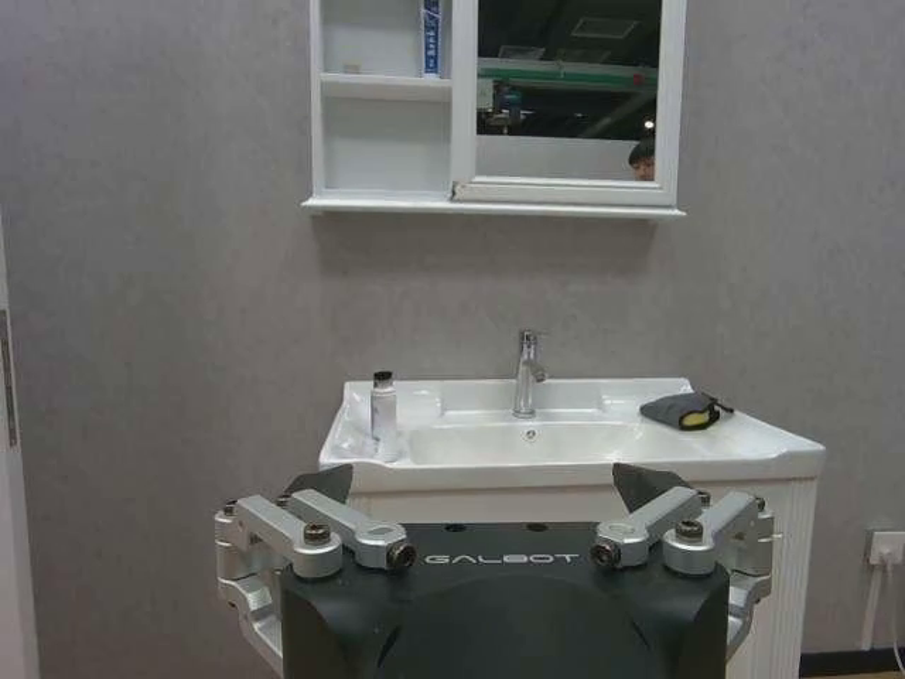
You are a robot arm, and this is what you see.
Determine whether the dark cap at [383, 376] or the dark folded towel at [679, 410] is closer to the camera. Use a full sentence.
Between the dark cap at [383, 376] and the dark folded towel at [679, 410], the one more in the foreground is the dark cap.

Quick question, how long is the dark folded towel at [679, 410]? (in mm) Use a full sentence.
The overall length of the dark folded towel at [679, 410] works out to 168 millimetres.

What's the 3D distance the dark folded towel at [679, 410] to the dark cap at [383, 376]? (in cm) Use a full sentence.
The real-world distance between the dark folded towel at [679, 410] and the dark cap at [383, 376] is approximately 61 centimetres.

